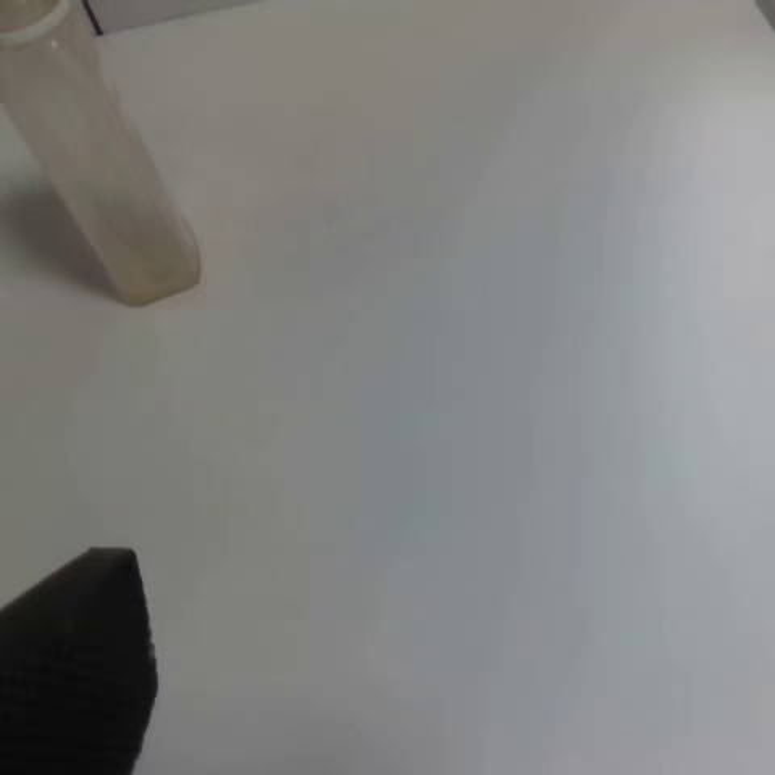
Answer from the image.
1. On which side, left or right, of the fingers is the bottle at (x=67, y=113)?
Left
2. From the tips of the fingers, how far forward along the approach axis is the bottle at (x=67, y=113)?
32.2 centimeters
